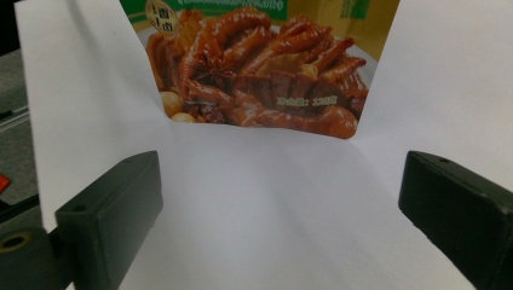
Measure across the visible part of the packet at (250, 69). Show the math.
True size ≈ 15.6 cm
Opposite edges: (153, 69), (374, 69)
Size in pixels = 374 - 153 = 221 px
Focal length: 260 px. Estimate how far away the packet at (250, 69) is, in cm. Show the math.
Distance from the camera = focal length * true size / size in pixels = 260 * 15.6 / 221 = 18.4 cm
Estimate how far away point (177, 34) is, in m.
0.173
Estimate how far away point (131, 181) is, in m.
0.071
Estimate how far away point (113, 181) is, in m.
0.069
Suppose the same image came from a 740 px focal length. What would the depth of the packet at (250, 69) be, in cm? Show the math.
Distance from the camera = focal length * true size / size in pixels = 740 * 15.6 / 221 = 52.2 cm
